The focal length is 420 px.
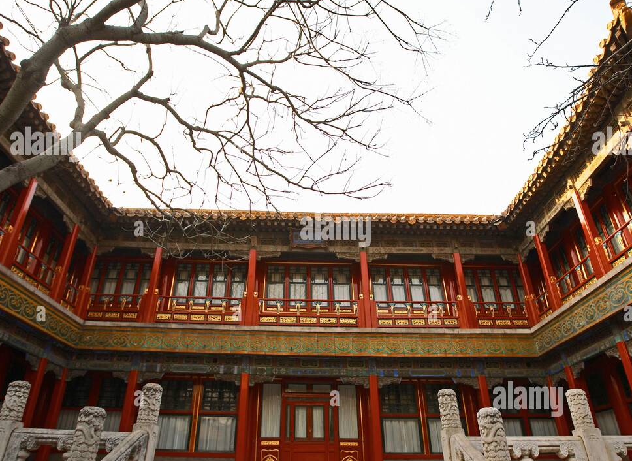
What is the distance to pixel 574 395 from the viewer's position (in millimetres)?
4912

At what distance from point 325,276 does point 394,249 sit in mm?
2146

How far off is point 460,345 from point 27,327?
9629mm

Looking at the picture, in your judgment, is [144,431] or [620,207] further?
[620,207]

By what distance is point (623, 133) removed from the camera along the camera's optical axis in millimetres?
7870

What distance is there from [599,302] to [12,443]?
32.2 ft

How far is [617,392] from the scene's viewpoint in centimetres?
853

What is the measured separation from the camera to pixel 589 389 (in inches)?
371

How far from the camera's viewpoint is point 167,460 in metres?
9.41

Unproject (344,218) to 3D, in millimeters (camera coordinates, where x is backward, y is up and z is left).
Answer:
(-11644, 310, -809)

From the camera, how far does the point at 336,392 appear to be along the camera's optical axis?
10.3 meters

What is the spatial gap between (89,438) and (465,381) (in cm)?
840

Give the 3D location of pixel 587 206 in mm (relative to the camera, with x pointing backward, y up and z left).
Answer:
(-9664, 566, -6429)

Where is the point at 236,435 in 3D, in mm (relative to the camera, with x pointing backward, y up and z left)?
(-9814, -4926, 1901)

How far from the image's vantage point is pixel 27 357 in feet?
29.1

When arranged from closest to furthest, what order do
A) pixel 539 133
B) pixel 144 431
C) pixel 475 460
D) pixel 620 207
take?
pixel 539 133 → pixel 475 460 → pixel 144 431 → pixel 620 207

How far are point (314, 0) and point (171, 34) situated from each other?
1.78 metres

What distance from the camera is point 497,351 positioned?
1006 centimetres

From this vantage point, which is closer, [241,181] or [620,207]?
[241,181]

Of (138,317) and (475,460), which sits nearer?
(475,460)

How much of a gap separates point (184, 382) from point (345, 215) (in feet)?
19.9

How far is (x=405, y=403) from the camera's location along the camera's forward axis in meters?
10.3

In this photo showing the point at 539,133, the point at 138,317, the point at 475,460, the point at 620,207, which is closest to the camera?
the point at 539,133
